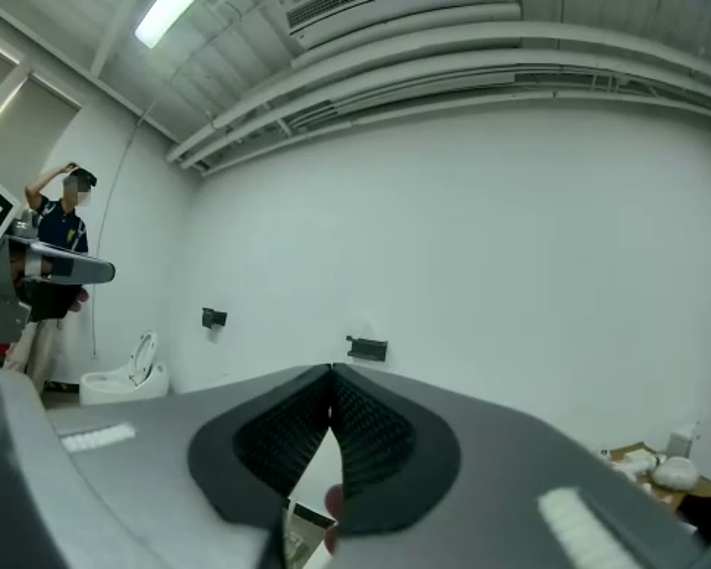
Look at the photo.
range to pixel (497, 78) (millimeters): 1006
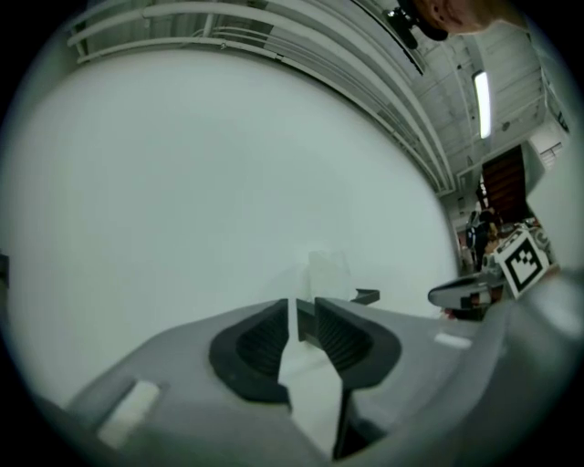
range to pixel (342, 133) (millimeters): 645
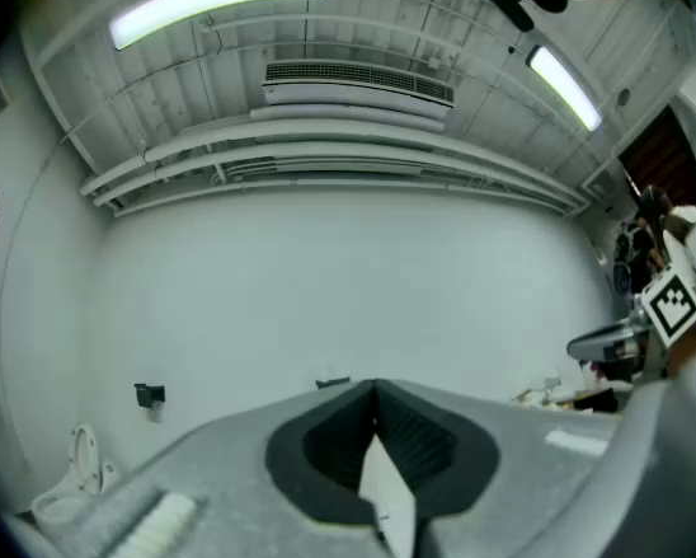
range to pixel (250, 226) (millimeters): 1437
